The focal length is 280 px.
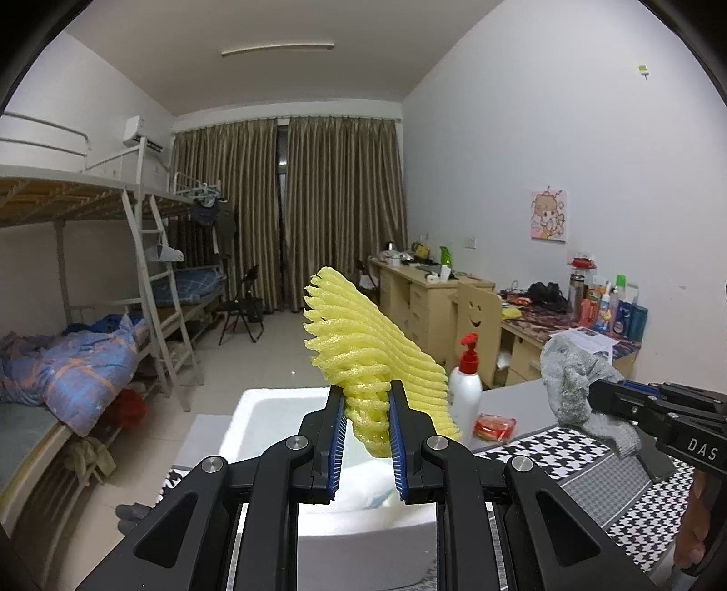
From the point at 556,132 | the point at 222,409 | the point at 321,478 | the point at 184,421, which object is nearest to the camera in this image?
the point at 321,478

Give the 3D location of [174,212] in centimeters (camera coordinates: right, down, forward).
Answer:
(-221.1, -120.7, 251.6)

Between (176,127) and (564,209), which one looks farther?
(176,127)

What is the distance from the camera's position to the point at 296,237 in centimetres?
352.2

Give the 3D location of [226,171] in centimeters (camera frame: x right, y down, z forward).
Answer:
(-187.0, -194.2, 305.0)

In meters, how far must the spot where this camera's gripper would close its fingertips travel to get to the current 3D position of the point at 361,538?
0.10

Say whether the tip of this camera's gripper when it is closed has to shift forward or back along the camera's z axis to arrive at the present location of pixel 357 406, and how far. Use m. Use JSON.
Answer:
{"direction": "back", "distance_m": 0.027}

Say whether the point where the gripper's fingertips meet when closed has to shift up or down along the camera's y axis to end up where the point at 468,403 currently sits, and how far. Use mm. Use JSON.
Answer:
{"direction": "down", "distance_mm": 80}

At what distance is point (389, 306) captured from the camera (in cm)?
278.7

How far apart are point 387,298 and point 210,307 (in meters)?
2.09

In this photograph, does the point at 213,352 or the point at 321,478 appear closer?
the point at 321,478

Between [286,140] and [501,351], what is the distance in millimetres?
3719

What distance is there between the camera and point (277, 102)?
297.1 cm

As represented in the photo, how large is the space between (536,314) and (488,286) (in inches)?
31.10

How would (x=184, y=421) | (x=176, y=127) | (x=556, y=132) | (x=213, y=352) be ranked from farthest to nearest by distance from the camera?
(x=176, y=127)
(x=213, y=352)
(x=184, y=421)
(x=556, y=132)

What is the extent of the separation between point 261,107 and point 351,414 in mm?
4320

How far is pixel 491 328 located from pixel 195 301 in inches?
106.26

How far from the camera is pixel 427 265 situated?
2.66 meters

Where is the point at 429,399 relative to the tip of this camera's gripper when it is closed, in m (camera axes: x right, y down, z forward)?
(0.033, 0.008, 0.006)

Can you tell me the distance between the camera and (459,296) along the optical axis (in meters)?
1.36

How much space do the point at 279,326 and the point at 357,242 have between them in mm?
1537

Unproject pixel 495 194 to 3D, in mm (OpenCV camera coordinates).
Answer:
(963, -913, 1791)

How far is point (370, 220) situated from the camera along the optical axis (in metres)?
3.66

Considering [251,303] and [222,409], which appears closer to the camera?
[222,409]

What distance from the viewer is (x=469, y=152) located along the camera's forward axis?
2.00 meters

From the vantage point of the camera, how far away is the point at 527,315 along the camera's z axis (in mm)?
1122

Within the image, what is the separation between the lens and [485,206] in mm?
1941
